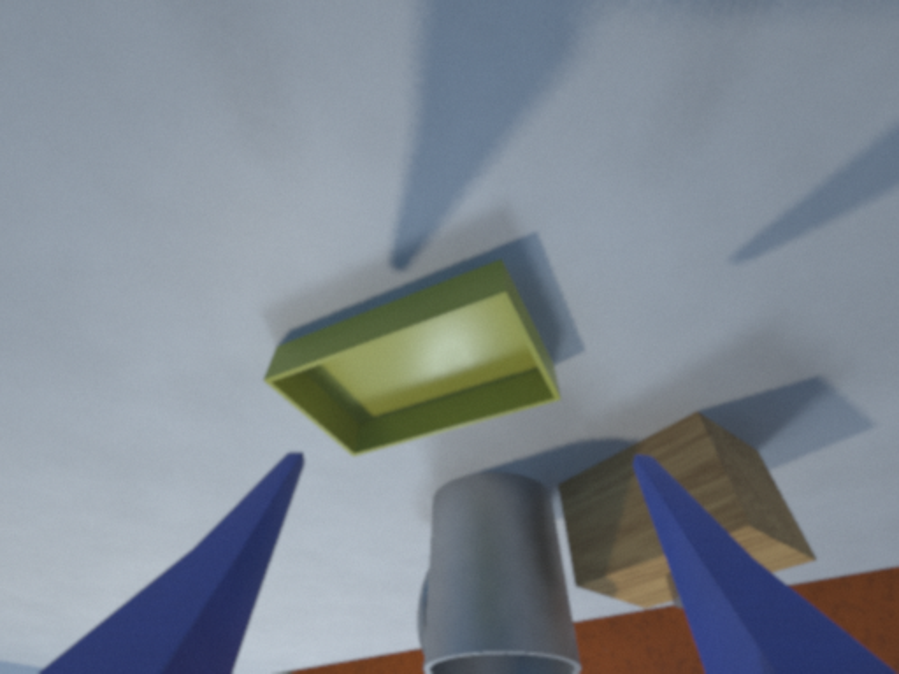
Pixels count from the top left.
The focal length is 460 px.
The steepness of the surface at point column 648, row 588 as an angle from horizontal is 0°.
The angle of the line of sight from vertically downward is 44°.
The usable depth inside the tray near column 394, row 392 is 17 millimetres.
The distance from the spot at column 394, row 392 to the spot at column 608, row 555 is 135 millimetres.
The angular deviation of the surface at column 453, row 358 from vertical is 90°.
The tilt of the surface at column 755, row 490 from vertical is 0°.
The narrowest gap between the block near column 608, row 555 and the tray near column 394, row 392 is 79 millimetres.
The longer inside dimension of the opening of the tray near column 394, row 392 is 99 millimetres.
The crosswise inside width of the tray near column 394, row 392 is 59 millimetres.
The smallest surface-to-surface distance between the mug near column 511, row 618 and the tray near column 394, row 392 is 70 millimetres.
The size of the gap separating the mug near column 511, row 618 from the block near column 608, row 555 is 7 millimetres.
